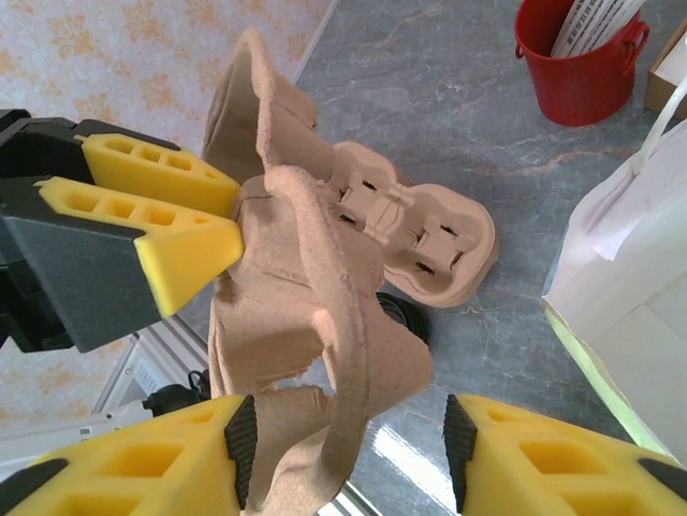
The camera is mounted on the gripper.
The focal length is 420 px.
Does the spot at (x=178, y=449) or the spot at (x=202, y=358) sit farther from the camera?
The spot at (x=202, y=358)
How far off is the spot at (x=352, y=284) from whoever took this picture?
~0.103 m
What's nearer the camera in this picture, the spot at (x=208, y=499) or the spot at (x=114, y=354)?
The spot at (x=208, y=499)
